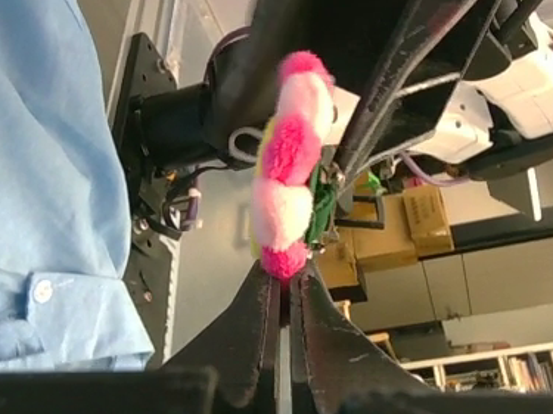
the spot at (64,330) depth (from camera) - 30.9cm
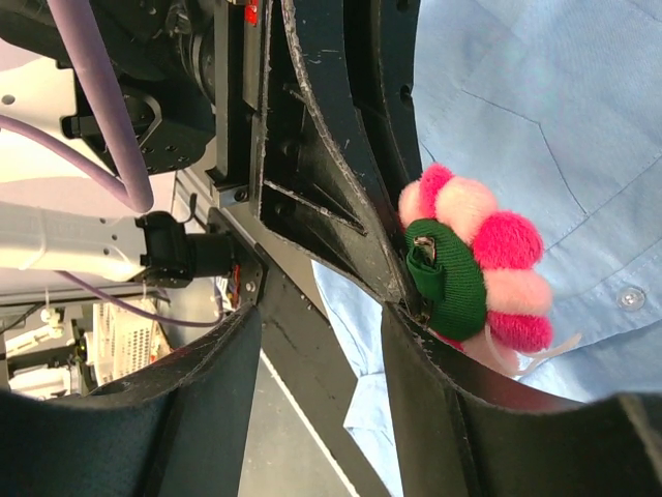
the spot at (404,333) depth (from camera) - 11.0cm
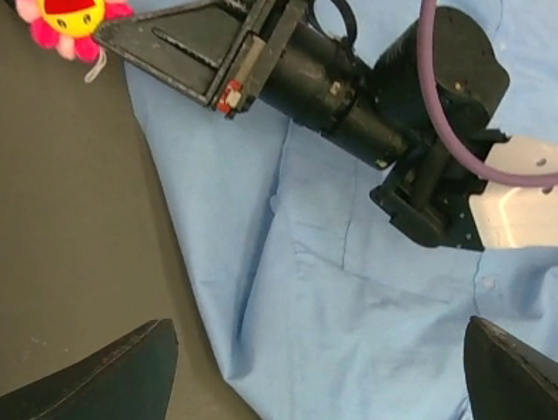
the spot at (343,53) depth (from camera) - 37.1cm
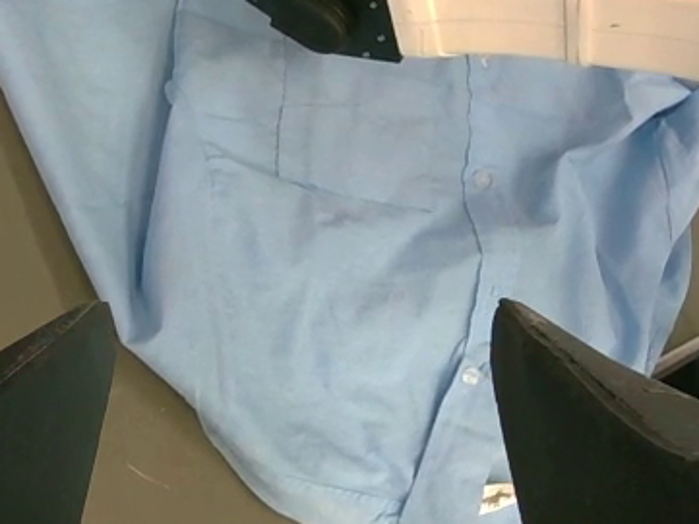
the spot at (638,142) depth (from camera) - 59.2cm
